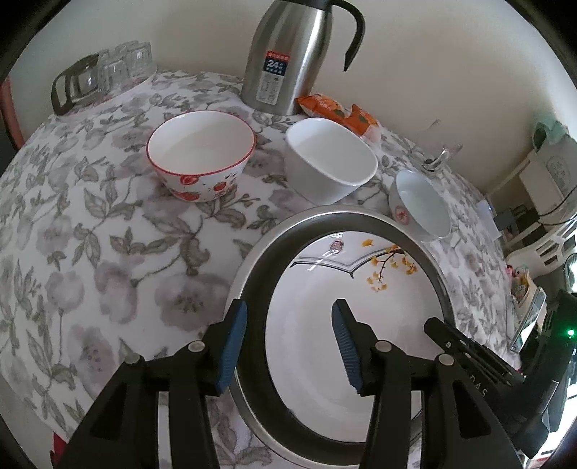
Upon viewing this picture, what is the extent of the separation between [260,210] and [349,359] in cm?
19.3

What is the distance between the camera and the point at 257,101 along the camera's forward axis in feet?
1.05

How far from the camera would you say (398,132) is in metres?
0.48

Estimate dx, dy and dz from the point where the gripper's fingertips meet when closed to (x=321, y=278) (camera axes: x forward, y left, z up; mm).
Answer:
(55, -29, 9)

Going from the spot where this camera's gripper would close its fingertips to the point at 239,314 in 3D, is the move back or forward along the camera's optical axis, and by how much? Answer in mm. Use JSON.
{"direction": "back", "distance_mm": 31}

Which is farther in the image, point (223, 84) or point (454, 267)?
point (223, 84)

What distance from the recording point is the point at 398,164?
1.217ft

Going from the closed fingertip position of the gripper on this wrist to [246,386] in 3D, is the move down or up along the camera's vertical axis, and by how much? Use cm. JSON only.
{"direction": "down", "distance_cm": 4.9}

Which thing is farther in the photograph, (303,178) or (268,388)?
(303,178)

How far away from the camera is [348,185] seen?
0.21 meters

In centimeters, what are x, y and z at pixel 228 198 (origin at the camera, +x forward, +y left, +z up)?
(23.9, 6.6, 5.6)

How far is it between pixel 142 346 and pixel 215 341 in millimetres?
134

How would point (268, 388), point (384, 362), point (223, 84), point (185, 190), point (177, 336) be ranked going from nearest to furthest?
point (384, 362) < point (268, 388) < point (177, 336) < point (185, 190) < point (223, 84)

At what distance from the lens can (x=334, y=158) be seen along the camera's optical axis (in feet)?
0.93

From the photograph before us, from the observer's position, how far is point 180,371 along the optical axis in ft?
0.20

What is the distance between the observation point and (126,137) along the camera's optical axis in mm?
239

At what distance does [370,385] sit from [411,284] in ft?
0.56

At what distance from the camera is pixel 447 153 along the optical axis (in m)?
0.31

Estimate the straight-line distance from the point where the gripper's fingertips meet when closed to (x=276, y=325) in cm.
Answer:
2.5

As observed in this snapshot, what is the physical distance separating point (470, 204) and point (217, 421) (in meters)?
0.68

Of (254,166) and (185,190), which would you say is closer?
(185,190)

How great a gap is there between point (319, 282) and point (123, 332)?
7.32 inches

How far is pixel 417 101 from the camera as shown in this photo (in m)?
0.39

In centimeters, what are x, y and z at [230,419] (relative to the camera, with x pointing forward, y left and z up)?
(14.5, 4.9, -14.9)

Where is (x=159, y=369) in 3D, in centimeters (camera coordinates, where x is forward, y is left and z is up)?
(6.3, 4.8, -4.5)

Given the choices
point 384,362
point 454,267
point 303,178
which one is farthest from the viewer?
point 454,267

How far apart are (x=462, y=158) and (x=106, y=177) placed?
0.84m
